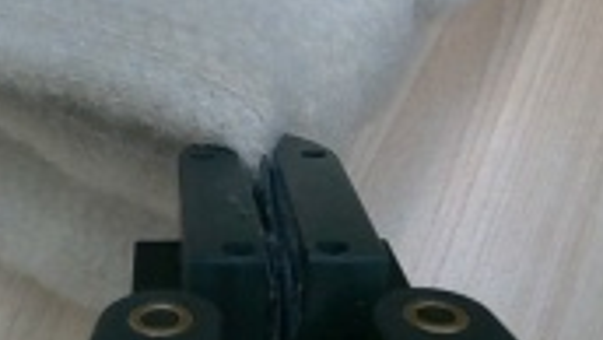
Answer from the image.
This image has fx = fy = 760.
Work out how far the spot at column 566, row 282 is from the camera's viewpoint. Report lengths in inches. 6.6 in.
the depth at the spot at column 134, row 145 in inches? 4.8 in.
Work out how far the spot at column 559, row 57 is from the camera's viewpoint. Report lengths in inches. 7.2 in.
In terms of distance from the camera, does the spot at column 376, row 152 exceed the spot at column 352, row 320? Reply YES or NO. YES.
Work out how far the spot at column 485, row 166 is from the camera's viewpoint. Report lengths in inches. 6.8 in.
